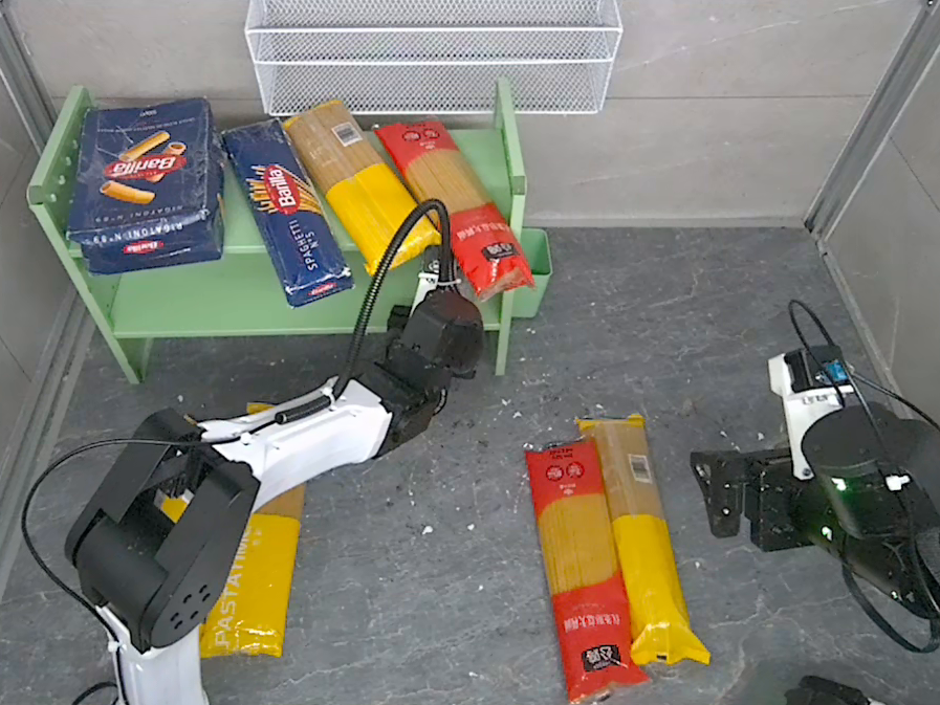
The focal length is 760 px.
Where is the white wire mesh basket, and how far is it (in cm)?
(307, 58), 95.2 cm
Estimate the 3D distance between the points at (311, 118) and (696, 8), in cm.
51.6
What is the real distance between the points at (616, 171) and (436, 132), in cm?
39.1
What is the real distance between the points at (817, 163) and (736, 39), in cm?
28.8
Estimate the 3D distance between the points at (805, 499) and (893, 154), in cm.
77.4
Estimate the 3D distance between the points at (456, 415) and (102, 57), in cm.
67.5
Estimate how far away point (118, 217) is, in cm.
77.3
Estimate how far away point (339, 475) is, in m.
0.955
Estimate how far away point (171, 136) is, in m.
0.850
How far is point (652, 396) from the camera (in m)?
1.032
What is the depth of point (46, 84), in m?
1.062
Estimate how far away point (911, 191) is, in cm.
106.1
